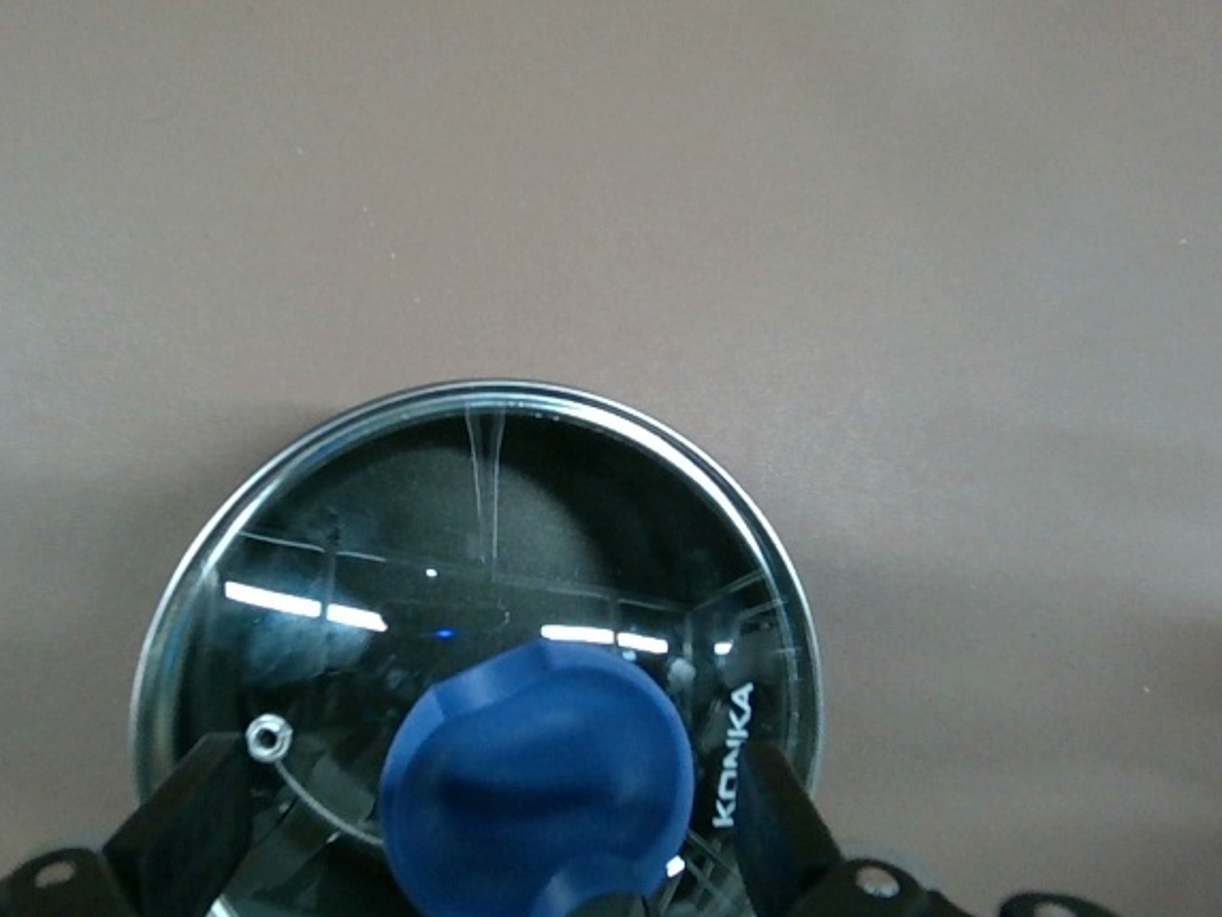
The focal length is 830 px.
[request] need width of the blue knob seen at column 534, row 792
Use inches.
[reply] The real width of the blue knob seen at column 534, row 792 is roughly 2.4 inches.
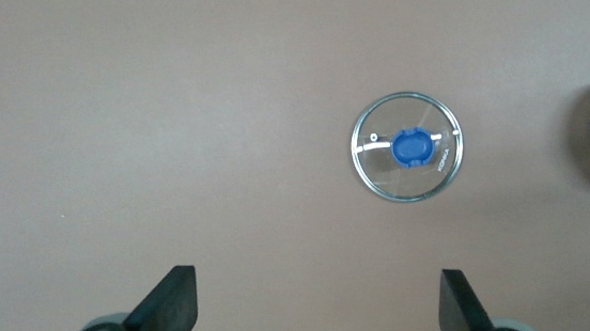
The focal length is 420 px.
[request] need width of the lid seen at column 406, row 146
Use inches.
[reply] The real width of the lid seen at column 406, row 146 is roughly 6.9 inches.
